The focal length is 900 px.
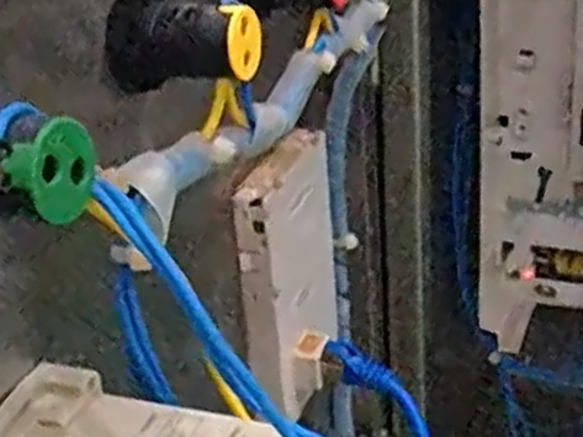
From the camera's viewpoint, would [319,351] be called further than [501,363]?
No

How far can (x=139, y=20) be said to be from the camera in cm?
25.3

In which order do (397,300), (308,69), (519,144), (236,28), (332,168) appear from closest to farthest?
(236,28)
(308,69)
(332,168)
(397,300)
(519,144)

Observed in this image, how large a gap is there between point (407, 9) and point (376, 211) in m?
0.10

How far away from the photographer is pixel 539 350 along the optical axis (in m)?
0.58

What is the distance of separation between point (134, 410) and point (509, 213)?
37.2cm

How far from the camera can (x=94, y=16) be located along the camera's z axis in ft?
0.78

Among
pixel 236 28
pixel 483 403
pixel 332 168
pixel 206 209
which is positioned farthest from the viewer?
pixel 483 403

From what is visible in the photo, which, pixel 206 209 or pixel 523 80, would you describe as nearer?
pixel 206 209

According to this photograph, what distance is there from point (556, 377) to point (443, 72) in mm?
247

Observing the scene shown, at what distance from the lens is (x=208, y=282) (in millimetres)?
344

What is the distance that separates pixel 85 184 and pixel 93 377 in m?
0.07

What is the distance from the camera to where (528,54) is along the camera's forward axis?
19.54 inches

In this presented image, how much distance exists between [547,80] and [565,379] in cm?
20.7

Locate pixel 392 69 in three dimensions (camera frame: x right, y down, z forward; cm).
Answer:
(4.8, -7.1, 42.5)

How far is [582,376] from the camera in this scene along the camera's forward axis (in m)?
0.59

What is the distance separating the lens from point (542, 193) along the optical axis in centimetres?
52.9

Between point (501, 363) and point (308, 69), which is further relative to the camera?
point (501, 363)

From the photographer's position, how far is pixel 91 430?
21.3 cm

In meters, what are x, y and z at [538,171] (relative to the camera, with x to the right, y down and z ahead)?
(0.147, -0.028, 0.526)

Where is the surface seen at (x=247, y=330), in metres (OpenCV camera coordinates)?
(-0.017, 0.043, 0.350)

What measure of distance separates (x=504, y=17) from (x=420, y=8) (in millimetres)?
102

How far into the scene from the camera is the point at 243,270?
0.34 metres
